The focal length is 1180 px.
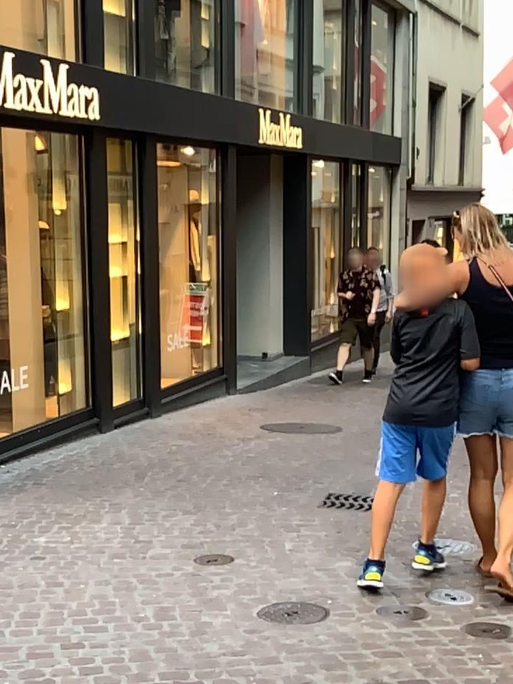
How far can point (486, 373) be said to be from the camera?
493 centimetres

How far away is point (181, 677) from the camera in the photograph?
3.90 meters

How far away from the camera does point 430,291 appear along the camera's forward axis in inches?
194

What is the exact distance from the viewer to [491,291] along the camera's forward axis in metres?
4.90
